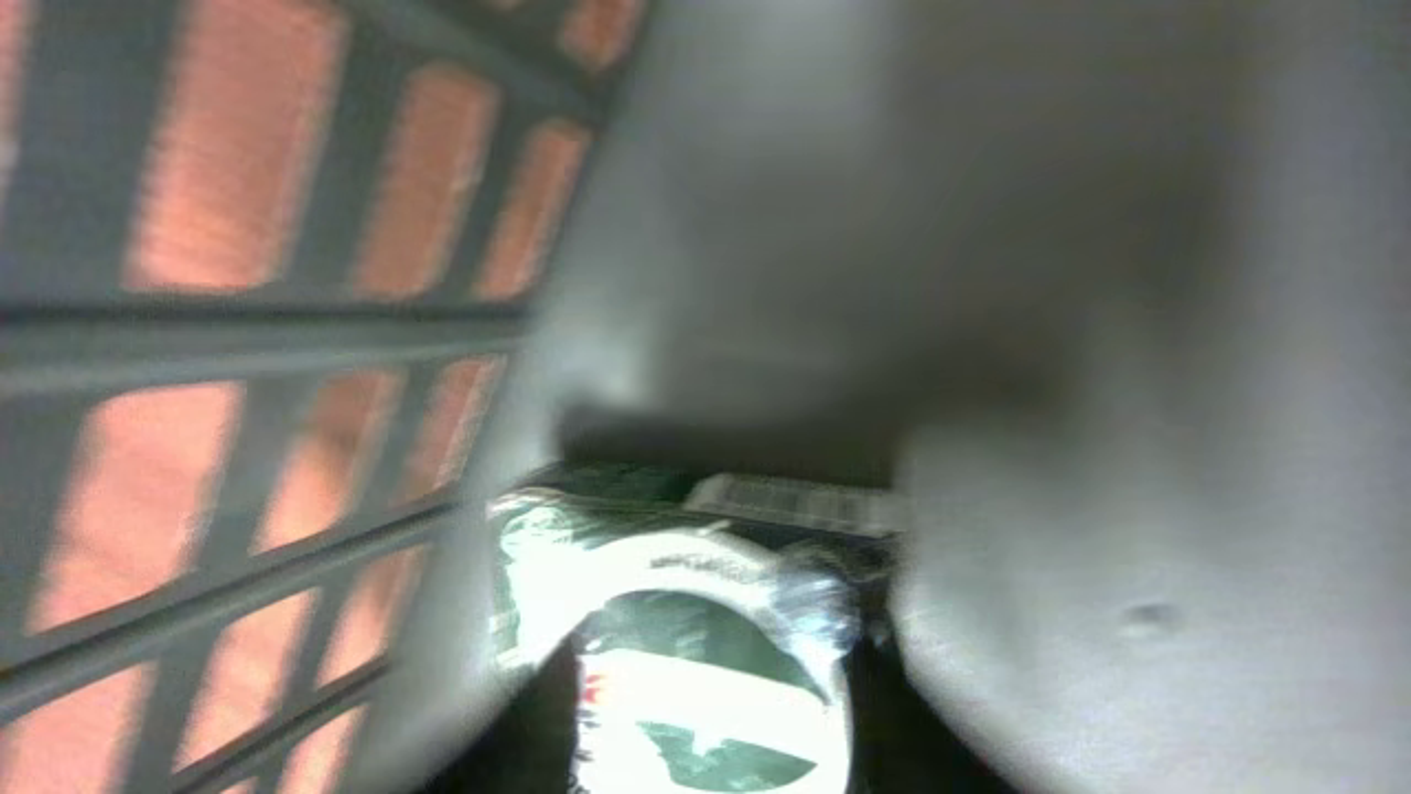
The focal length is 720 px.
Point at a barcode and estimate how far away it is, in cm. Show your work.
Location: (830, 508)
Opposite edges: (692, 490), (894, 515)
Size in the image = sqrt((894 - 692)^2 + (515 - 490)^2) = 204 px
Actual size ≈ 3.3 cm
Distance from the camera = focal length * actual size / size in the image = 720 * 3.3 / 204 = 11.6 cm
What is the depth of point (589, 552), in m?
0.106
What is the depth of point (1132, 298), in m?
0.113
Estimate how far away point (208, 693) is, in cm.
9.1
